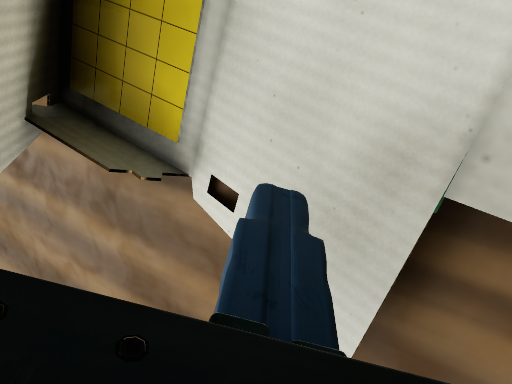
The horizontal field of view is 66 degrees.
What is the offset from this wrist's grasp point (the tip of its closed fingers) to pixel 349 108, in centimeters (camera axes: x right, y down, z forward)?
(3.2, -4.2, 1.2)

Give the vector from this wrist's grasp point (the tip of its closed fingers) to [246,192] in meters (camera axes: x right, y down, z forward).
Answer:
(-0.013, -0.006, 0.062)

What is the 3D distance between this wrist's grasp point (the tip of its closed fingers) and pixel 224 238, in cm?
10.1

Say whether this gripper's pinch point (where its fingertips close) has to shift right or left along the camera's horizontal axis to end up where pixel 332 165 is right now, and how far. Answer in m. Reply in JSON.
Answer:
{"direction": "right", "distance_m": 0.027}

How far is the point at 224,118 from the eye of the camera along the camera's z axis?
0.706ft

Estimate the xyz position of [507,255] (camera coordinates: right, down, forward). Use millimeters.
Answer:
(107, 27, 168)

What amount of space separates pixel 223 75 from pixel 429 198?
122 millimetres

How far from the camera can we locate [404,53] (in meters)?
0.146

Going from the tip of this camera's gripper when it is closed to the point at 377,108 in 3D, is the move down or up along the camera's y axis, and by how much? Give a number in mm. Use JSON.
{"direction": "up", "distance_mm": 40}

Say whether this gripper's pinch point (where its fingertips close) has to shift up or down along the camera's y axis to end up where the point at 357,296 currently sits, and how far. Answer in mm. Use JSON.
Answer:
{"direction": "down", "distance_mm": 41}

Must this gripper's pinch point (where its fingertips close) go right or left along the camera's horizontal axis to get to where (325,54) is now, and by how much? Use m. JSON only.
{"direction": "right", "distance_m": 0.022}

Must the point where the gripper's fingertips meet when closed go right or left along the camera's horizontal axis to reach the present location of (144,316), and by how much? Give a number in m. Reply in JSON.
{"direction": "left", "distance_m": 0.025}

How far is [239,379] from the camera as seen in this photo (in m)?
0.057

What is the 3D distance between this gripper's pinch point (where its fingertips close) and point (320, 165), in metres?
0.039

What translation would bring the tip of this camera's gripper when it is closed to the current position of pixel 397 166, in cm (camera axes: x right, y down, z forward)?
(4.8, -1.7, 0.3)

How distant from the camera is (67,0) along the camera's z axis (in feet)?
0.838

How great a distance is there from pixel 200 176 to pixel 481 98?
154 mm

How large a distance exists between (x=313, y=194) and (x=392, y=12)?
0.268 feet

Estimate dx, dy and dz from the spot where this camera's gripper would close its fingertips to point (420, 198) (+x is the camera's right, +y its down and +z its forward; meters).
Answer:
(0.056, -0.004, -0.001)

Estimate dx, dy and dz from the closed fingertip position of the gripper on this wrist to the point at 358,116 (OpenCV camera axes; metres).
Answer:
(0.035, -0.038, 0.010)
